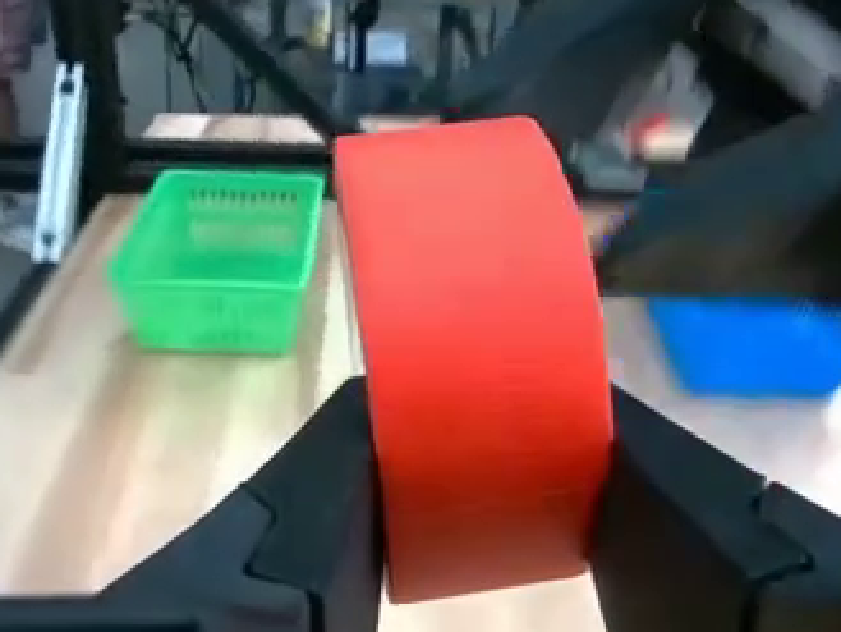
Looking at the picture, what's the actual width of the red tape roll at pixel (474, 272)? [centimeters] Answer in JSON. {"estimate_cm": 2.4}
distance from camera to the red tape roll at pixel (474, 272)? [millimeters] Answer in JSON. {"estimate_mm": 87}
